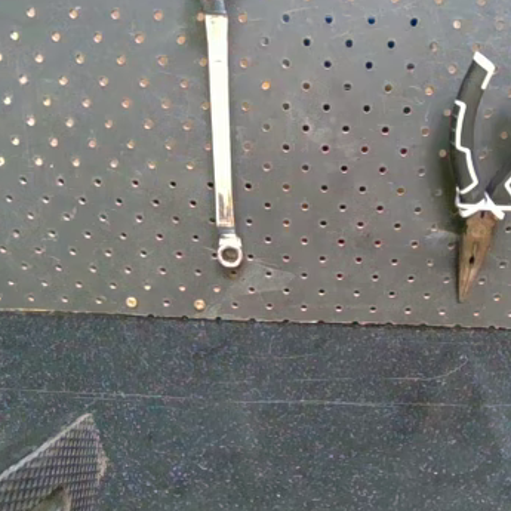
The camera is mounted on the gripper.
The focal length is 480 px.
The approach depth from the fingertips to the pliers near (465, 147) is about 22.9 centimetres.
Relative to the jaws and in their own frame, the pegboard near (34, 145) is 20.9 centimetres left, 0.1 centimetres up and 23.9 centimetres forward.
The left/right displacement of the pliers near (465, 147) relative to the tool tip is 7.4 centimetres right.
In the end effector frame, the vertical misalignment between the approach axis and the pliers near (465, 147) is 0.7 centimetres up.
